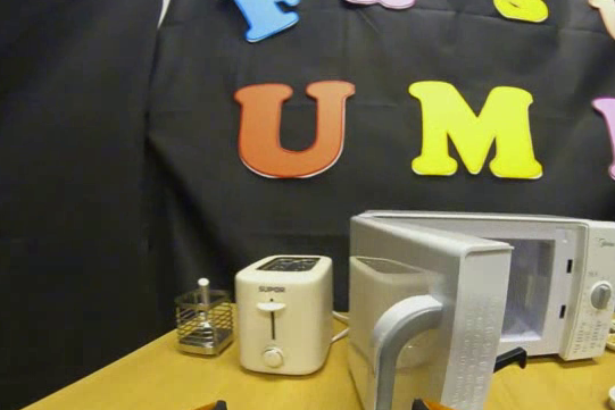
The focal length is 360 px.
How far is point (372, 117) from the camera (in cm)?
82.5
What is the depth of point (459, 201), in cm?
82.1
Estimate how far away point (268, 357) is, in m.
0.45
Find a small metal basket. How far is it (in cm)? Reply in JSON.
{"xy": [204, 306], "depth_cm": 50.7}
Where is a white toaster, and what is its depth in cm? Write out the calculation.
Location: (284, 283)
Opposite edges: (238, 314), (331, 314)
Size in pixels = 331 - 238 = 93 px
Real size ≈ 12.2 cm
Depth = focal length × real size / size in pixels = 360 × 12.2 / 93 = 47.2 cm
